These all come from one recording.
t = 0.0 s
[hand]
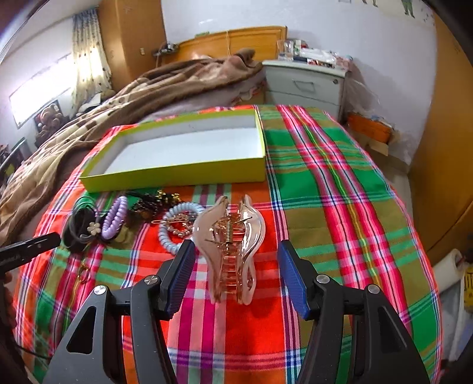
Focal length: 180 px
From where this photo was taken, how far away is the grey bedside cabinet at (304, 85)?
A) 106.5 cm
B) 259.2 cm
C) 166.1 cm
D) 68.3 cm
D
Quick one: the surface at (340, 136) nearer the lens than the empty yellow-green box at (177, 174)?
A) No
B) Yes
A
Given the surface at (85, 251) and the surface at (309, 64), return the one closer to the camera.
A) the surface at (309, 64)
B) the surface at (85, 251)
B
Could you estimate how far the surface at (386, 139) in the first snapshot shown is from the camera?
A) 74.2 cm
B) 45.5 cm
A
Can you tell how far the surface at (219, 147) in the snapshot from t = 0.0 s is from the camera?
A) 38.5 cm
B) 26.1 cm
B
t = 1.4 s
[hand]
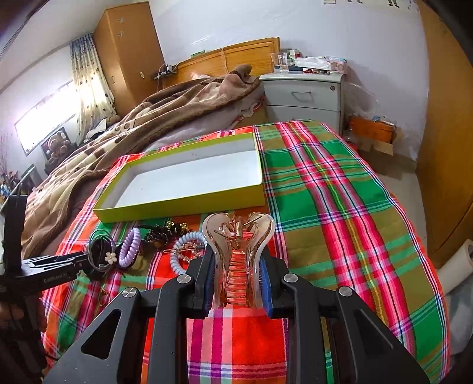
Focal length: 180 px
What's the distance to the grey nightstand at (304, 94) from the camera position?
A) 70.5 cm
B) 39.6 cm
A
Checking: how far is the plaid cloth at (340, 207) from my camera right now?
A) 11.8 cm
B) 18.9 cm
B
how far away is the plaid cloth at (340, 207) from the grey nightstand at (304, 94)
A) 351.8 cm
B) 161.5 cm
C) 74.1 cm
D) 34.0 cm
C
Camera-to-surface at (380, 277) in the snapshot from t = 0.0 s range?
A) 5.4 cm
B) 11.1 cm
B
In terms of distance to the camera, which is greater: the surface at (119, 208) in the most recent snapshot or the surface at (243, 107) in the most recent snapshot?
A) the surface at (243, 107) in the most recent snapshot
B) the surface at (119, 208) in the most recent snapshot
A
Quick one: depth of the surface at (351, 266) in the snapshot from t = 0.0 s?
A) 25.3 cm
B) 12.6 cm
B
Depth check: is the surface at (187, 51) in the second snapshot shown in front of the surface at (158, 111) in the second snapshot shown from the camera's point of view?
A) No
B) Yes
A
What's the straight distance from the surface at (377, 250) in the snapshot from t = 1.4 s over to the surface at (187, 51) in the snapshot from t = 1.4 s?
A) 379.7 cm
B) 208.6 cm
B
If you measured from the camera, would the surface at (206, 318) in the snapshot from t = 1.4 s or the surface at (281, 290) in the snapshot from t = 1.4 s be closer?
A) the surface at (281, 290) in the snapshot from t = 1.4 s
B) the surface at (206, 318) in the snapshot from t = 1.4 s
A
